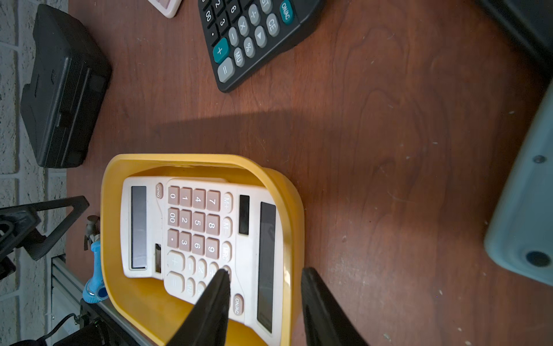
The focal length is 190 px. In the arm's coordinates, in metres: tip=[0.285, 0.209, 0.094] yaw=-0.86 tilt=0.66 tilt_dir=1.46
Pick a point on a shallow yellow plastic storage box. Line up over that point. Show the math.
Shallow yellow plastic storage box: pixel (156, 312)
Where the gripper would land: (286, 261)
Gap right in the picture ≈ -0.152 m
Gap up in the picture ≈ -0.088 m
Picture right, in the arm's axes = (cos(yaw), sin(yaw)) = (cos(-0.86), sin(-0.86)) = (0.652, -0.758)
Picture up, in the arm's axes = (-sin(yaw), cos(yaw)) = (0.758, 0.652)
Move = gap right × picture right + gap up × picture up = -0.152 × (0.652, -0.758) + (-0.088) × (0.758, 0.652) = (-0.166, 0.058) m
Target = tip + move = (0.285, 0.209) + (-0.166, 0.058) = (0.119, 0.267) m
Distance to move = √((-0.166)² + 0.058²) = 0.176 m
Lined up already (within 0.02 m)? 0.176 ≥ 0.02, so no
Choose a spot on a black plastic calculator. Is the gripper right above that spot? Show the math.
Black plastic calculator: pixel (250, 29)
Where the gripper would land: (286, 261)
Gap right in the picture ≈ -0.054 m
Gap up in the picture ≈ 0.172 m
Picture right, in the arm's axes = (cos(yaw), sin(yaw)) = (cos(-0.86), sin(-0.86)) = (0.652, -0.758)
Picture up, in the arm's axes = (-sin(yaw), cos(yaw)) = (0.758, 0.652)
Move = gap right × picture right + gap up × picture up = -0.054 × (0.652, -0.758) + 0.172 × (0.758, 0.652) = (0.095, 0.153) m
Target = tip + move = (0.285, 0.209) + (0.095, 0.153) = (0.380, 0.362) m
Distance to move = √(0.095² + 0.153²) = 0.180 m
Lined up (within 0.02 m)? 0.180 ≥ 0.02, so no
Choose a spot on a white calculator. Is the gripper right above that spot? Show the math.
White calculator: pixel (198, 225)
Where the gripper would land: (286, 261)
Gap right in the picture ≈ -0.105 m
Gap up in the picture ≈ 0.001 m
Picture right, in the arm's axes = (cos(yaw), sin(yaw)) = (cos(-0.86), sin(-0.86)) = (0.652, -0.758)
Picture up, in the arm's axes = (-sin(yaw), cos(yaw)) = (0.758, 0.652)
Move = gap right × picture right + gap up × picture up = -0.105 × (0.652, -0.758) + 0.001 × (0.758, 0.652) = (-0.068, 0.080) m
Target = tip + move = (0.285, 0.209) + (-0.068, 0.080) = (0.217, 0.289) m
Distance to move = √((-0.068)² + 0.080²) = 0.105 m
Lined up (within 0.02 m)? 0.105 ≥ 0.02, so no
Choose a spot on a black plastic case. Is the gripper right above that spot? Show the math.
Black plastic case: pixel (62, 97)
Where the gripper would land: (286, 261)
Gap right in the picture ≈ -0.410 m
Gap up in the picture ≈ 0.163 m
Picture right, in the arm's axes = (cos(yaw), sin(yaw)) = (cos(-0.86), sin(-0.86)) = (0.652, -0.758)
Picture up, in the arm's axes = (-sin(yaw), cos(yaw)) = (0.758, 0.652)
Move = gap right × picture right + gap up × picture up = -0.410 × (0.652, -0.758) + 0.163 × (0.758, 0.652) = (-0.144, 0.417) m
Target = tip + move = (0.285, 0.209) + (-0.144, 0.417) = (0.141, 0.626) m
Distance to move = √((-0.144)² + 0.417²) = 0.441 m
Lined up (within 0.02 m)? 0.441 ≥ 0.02, so no
